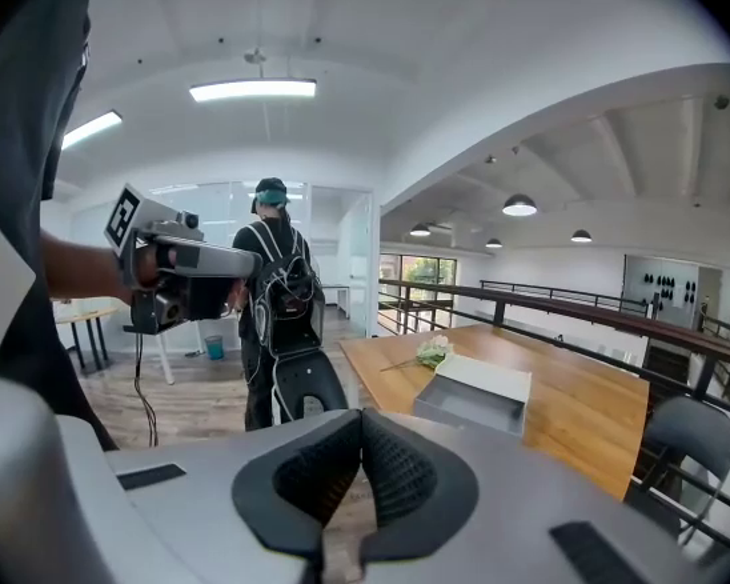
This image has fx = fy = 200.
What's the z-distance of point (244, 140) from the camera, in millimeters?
roughly 2468 millimeters

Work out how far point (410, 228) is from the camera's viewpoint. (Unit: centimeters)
roughly 523 centimeters

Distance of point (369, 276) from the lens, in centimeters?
roughly 345 centimeters

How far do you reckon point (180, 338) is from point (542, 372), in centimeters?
roughly 404 centimeters

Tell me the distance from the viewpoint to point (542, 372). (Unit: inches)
roughly 25 inches

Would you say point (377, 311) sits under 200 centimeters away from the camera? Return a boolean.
false

